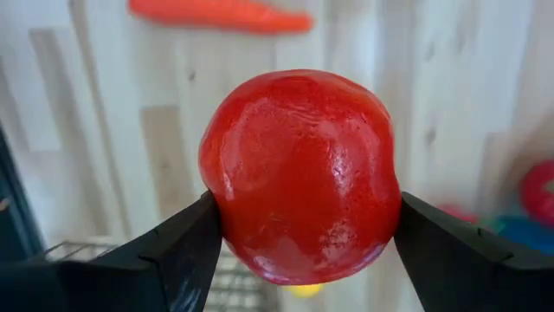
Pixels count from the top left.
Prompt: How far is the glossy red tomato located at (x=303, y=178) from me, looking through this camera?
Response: About 8.1 cm.

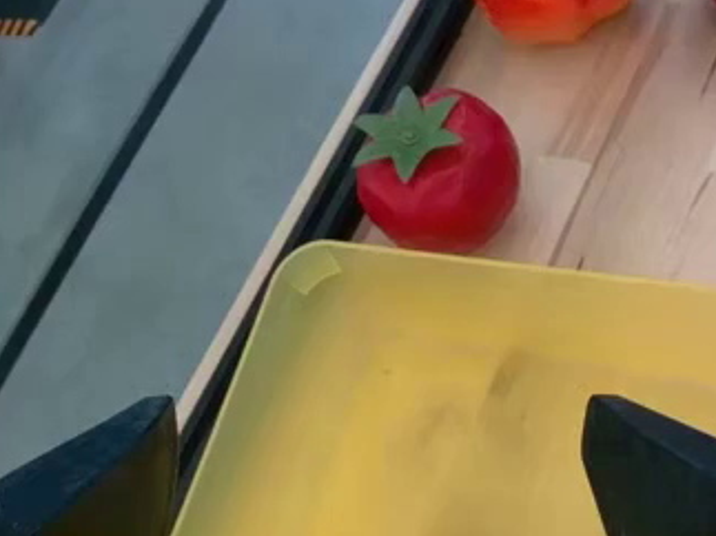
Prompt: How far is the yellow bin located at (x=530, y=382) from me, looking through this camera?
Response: About 28.3 cm.

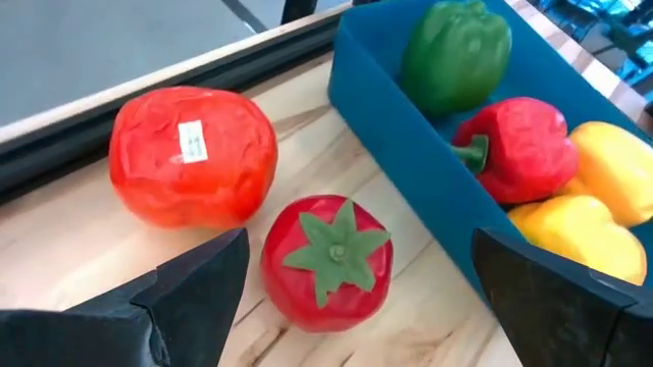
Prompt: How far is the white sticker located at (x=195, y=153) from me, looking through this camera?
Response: About 14.7 cm.

